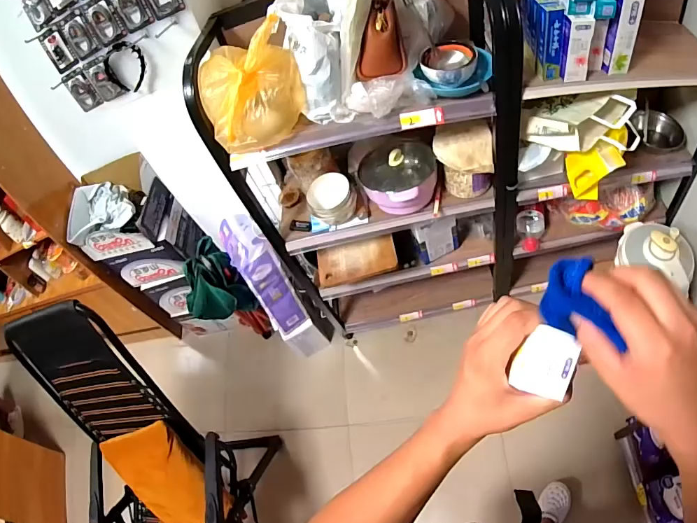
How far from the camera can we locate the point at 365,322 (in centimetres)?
181.9

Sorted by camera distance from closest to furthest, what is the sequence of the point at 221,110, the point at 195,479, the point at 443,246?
the point at 221,110, the point at 195,479, the point at 443,246

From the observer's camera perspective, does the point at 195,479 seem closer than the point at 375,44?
No

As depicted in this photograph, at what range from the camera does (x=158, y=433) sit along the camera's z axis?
1.101m

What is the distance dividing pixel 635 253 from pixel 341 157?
1.012m

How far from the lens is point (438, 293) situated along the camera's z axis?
1.731 m

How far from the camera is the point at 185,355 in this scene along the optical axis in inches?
81.98

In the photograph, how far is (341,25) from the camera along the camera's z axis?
0.798 metres

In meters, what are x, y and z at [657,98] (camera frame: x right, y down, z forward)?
(1.030, -0.583, 1.119)

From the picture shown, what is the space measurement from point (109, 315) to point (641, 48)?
116.35 inches

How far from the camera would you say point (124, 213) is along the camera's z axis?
4.734 ft

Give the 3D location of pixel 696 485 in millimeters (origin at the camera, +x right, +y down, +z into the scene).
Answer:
(254, 183, 216)

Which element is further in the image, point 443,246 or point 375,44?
point 443,246

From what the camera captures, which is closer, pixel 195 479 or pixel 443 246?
pixel 195 479

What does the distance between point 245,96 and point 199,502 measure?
1107 millimetres

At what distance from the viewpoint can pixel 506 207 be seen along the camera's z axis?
1.174 meters

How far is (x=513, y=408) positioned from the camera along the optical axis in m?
0.311

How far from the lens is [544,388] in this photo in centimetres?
28.4

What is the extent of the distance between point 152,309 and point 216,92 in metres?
1.308

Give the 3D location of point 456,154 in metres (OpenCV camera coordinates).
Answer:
(0.267, -0.274, 1.040)

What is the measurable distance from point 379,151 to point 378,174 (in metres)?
0.067

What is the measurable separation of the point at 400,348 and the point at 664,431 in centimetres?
159.0

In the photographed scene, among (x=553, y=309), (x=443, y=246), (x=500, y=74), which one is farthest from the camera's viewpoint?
(x=443, y=246)
